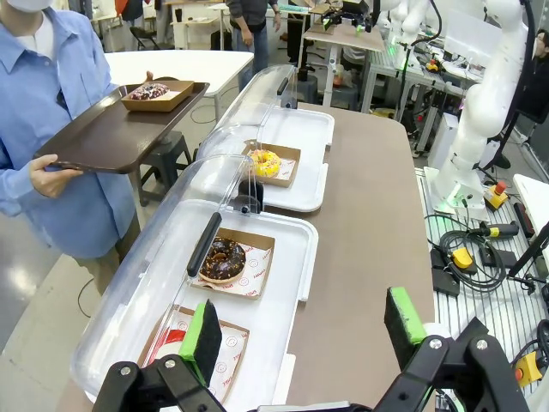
[request] How far from the camera would you say the surface at (274,312) is?
[reply] 52.9 centimetres
[request] How far from the camera would you say the surface at (435,210) is?
[reply] 113.3 centimetres
[request] At what distance from the camera does the surface at (31,192) appear?
[reply] 43.4 centimetres
[request] whether the surface at (136,79) is farther from the viewer than the surface at (503,277)
(Y/N)
[reply] Y
[request] Give the depth of the surface at (244,105) relative to the camera.
[reply] 82.2 centimetres
[request] What's the distance to the surface at (523,337) from the camera position?
[reply] 69.0 centimetres
